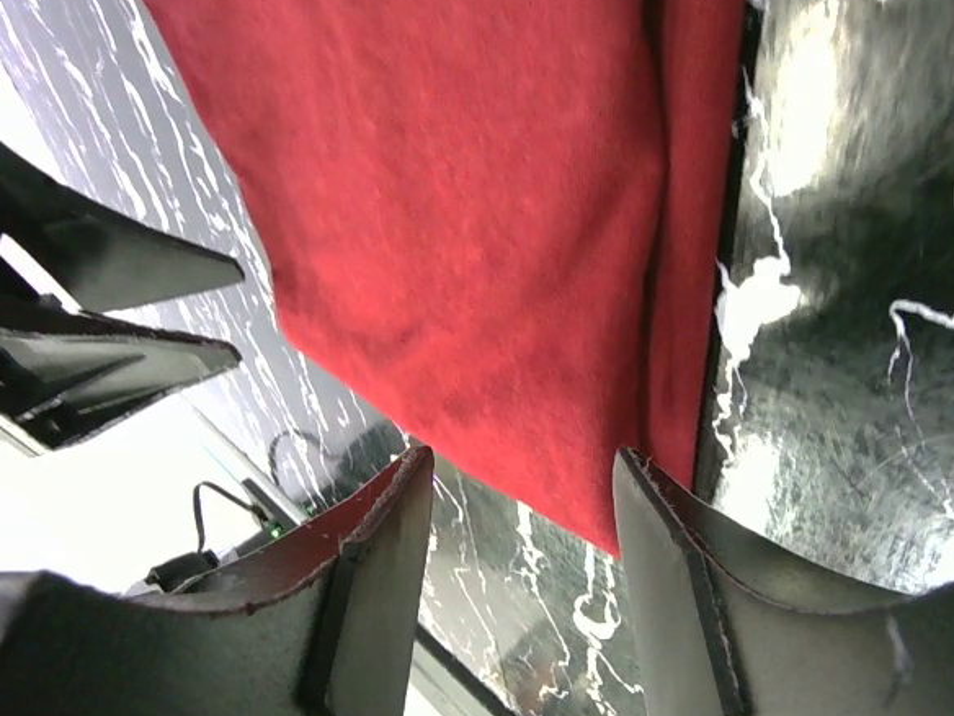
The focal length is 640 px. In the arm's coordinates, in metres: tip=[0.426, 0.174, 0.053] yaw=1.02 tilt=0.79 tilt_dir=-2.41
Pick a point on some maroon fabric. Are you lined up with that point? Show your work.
Maroon fabric: pixel (451, 151)
Where the gripper would land, going straight down: (589, 407)
Offset right in the picture ≈ -0.052 m
Offset up in the picture ≈ 0.052 m
Picture right, in the arm's axes = (cos(yaw), sin(yaw)) = (cos(1.02), sin(1.02)) = (0.523, 0.852)
Picture up, in the arm's axes = (-sin(yaw), cos(yaw)) = (-0.852, 0.523)
Move = offset right · picture right + offset up · picture up = -0.052 · (0.523, 0.852) + 0.052 · (-0.852, 0.523) = (-0.071, -0.017) m
Target = tip + move = (0.426, 0.174) + (-0.071, -0.017) = (0.355, 0.157) m
Length of the move = √((-0.071)² + (-0.017)²) = 0.073 m
Lined up (within 0.02 m)? 0.073 ≥ 0.02, so no
